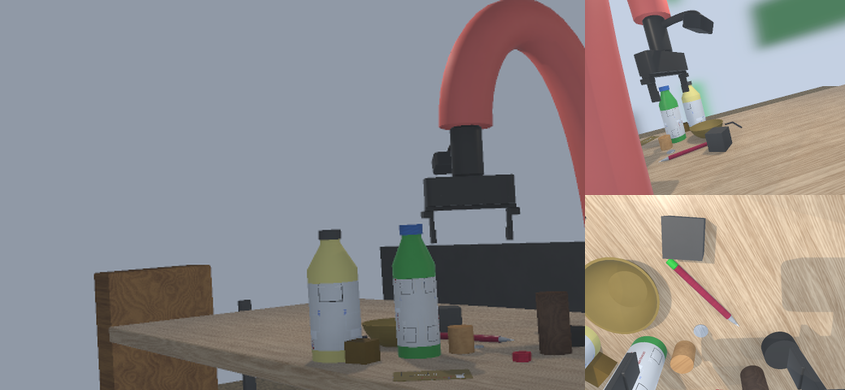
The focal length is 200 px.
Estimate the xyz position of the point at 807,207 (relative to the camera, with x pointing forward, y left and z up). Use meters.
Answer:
(0.226, -0.106, 0.098)

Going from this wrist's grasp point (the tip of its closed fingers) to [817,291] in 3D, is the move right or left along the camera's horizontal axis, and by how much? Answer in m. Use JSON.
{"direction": "right", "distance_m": 0.140}

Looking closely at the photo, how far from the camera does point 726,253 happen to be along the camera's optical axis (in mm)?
246

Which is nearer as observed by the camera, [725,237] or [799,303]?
[725,237]

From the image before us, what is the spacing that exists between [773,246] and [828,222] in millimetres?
68

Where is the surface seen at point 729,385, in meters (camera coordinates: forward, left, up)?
(0.328, -0.024, -0.156)

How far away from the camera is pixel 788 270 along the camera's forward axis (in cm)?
25.4

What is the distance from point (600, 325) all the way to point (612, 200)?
150 millimetres

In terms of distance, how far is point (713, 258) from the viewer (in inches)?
9.77

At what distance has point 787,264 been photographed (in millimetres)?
251

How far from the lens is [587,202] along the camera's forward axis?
224mm

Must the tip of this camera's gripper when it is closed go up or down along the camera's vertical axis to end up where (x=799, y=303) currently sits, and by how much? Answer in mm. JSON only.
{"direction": "up", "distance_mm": 30}

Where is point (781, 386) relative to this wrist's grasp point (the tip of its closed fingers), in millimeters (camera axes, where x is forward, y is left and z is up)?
(194, -113, -111)

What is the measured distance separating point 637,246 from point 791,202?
7.48 inches

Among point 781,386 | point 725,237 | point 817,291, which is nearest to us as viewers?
point 725,237

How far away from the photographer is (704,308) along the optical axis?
0.901 ft

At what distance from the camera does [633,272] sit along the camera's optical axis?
9.81 inches

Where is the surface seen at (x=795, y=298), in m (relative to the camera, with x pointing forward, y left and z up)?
(0.269, -0.110, -0.008)

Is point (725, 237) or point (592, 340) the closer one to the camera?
point (725, 237)

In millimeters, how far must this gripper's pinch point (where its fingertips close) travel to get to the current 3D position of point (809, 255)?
188

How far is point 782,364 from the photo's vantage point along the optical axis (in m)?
0.285

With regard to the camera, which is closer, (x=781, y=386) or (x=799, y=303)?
(x=799, y=303)

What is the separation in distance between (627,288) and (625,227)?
7.7 centimetres

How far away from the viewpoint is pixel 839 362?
0.311 metres

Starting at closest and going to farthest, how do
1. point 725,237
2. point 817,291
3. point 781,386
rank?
point 725,237 → point 817,291 → point 781,386

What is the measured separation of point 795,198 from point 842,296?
0.146 meters

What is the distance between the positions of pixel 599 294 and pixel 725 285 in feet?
0.536
